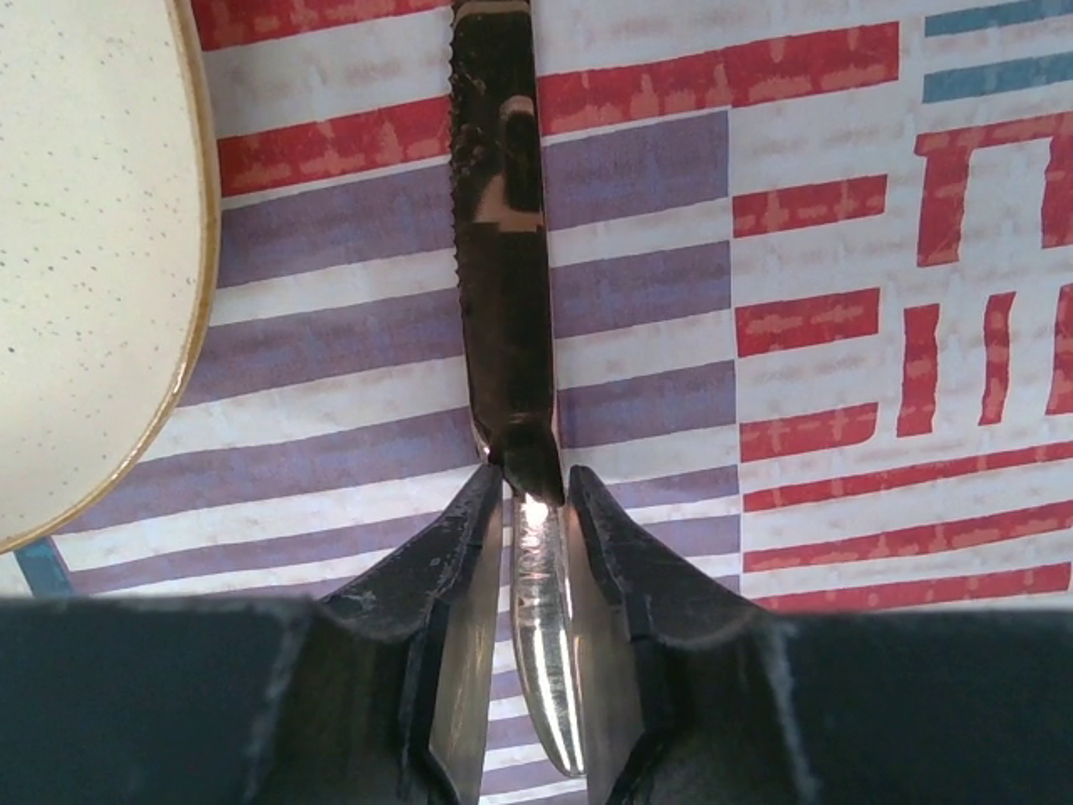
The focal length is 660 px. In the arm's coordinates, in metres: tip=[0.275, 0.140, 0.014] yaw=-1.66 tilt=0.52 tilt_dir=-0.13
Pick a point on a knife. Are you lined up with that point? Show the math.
Knife: at (497, 176)
Where the gripper would land: (533, 476)
Offset right in the picture ≈ -0.007 m
Offset up in the picture ≈ 0.065 m
Picture right, in the arm's axes = (cos(yaw), sin(yaw)) = (cos(-1.66), sin(-1.66)) = (-0.089, -0.996)
Picture up, in the arm's axes = (-sin(yaw), cos(yaw)) = (0.996, -0.089)
Move = offset right × picture right + offset up × picture up = -0.007 × (-0.089, -0.996) + 0.065 × (0.996, -0.089) = (0.065, 0.001) m
New position = tip + move = (0.275, 0.140) + (0.065, 0.001) = (0.340, 0.141) m
Length of the move = √(0.065² + 0.001²) = 0.065 m
Lined up (within 0.02 m)? 0.065 ≥ 0.02, so no
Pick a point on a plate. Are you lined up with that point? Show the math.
Plate: at (109, 185)
Where the gripper would land: (533, 476)
Offset right in the picture ≈ -0.076 m
Offset up in the picture ≈ 0.063 m
Picture right, in the arm's axes = (cos(yaw), sin(yaw)) = (cos(-1.66), sin(-1.66)) = (-0.089, -0.996)
Picture up, in the arm's axes = (-sin(yaw), cos(yaw)) = (0.996, -0.089)
Move = offset right × picture right + offset up × picture up = -0.076 × (-0.089, -0.996) + 0.063 × (0.996, -0.089) = (0.070, 0.070) m
New position = tip + move = (0.275, 0.140) + (0.070, 0.070) = (0.345, 0.210) m
Length of the move = √(0.070² + 0.070²) = 0.099 m
Lined up (within 0.02 m)? 0.099 ≥ 0.02, so no
